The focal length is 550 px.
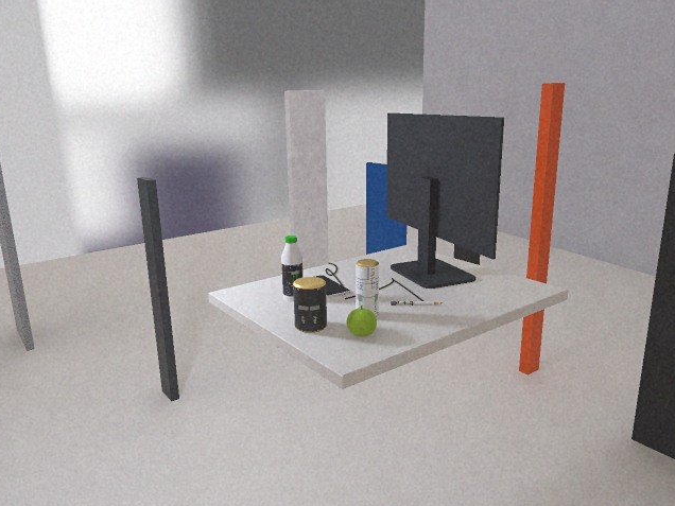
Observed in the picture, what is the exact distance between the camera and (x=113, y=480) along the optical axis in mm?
2174

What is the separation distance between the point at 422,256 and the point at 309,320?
1.641 feet

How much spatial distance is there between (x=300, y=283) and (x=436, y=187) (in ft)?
1.716

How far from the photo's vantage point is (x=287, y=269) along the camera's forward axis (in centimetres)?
140.3

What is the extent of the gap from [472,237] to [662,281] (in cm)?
122.6

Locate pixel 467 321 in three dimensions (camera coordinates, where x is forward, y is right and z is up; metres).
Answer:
(1.290, 0.297, -0.158)

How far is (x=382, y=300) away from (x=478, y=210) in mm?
325

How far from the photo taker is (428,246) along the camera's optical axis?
156.6cm

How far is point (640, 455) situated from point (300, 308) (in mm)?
1859

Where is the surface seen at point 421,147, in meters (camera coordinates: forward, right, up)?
(1.581, 0.237, 0.296)

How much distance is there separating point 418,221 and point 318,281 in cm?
47.4

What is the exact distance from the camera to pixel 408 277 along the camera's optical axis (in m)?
1.581

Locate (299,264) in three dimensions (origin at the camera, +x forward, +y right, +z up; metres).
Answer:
(1.408, -0.096, -0.030)

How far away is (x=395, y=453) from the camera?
234.5 centimetres

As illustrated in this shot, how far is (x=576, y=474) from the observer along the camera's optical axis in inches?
87.49

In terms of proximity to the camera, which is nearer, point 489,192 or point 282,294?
point 489,192

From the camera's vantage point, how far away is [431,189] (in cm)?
152.2

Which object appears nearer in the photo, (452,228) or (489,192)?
(489,192)

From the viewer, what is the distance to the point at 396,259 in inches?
69.83

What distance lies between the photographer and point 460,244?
4.825 ft
